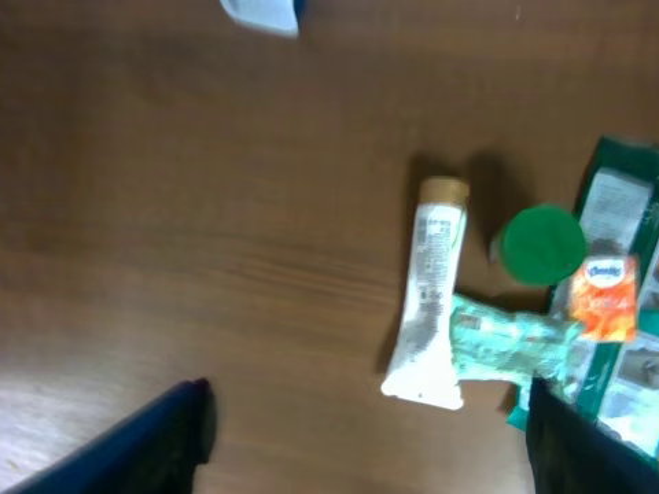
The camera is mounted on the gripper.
What's the grasp width for the small orange packet? -> about 5.8 cm
What's the grasp width for the green-lidded jar? -> about 6.7 cm
How far is the green-lidded jar from me, looking through this camera? -> about 36.4 cm
